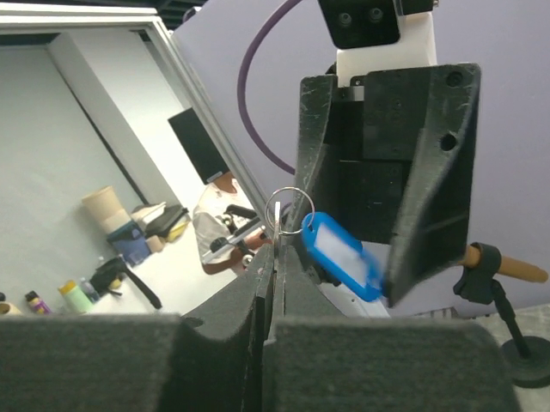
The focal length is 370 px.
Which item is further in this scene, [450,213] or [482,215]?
[482,215]

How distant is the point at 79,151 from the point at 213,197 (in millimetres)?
1887

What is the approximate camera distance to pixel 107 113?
3.173m

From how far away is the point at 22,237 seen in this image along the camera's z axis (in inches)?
97.67

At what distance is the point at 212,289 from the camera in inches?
128.81

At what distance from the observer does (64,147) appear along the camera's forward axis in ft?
9.617

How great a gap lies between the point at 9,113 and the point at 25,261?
106.9 centimetres

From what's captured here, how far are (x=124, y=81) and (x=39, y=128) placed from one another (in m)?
0.804

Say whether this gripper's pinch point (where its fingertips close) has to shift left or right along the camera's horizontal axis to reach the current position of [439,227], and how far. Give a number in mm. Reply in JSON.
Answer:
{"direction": "right", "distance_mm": 81}

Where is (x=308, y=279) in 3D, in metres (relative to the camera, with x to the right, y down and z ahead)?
(0.009, 0.020, 0.103)

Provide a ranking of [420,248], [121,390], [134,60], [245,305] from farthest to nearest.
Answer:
[134,60]
[420,248]
[245,305]
[121,390]

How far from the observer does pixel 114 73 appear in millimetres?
3222

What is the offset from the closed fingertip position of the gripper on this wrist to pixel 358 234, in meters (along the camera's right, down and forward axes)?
(0.050, 0.000, 0.078)

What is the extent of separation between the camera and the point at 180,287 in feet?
9.881

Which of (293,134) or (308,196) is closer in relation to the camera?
(308,196)

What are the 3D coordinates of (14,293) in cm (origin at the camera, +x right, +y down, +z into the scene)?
(-159.2, 53.8, 233.9)

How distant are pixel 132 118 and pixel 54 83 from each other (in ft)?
2.082

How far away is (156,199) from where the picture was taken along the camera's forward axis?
3369 millimetres

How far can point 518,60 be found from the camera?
0.623 m

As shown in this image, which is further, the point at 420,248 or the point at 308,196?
the point at 308,196

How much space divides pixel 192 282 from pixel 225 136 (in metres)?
2.448

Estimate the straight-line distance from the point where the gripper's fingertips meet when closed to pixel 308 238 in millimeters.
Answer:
25

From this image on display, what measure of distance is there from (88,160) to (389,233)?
10.715 feet

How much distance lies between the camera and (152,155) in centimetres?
324.4

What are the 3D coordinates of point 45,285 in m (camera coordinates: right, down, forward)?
(-1.490, 0.518, 2.487)

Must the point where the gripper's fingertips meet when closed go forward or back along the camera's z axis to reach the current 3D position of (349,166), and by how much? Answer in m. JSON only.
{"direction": "forward", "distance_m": 0.072}

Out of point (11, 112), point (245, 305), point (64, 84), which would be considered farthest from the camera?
point (64, 84)
